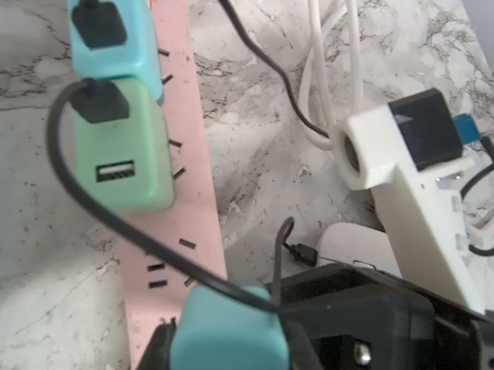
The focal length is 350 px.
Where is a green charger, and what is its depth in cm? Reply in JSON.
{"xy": [121, 138], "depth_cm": 13.3}
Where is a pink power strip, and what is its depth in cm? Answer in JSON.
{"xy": [184, 227], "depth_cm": 16.1}
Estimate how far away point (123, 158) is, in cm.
13.2
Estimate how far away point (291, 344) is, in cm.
8.5
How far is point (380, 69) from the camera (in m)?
0.32
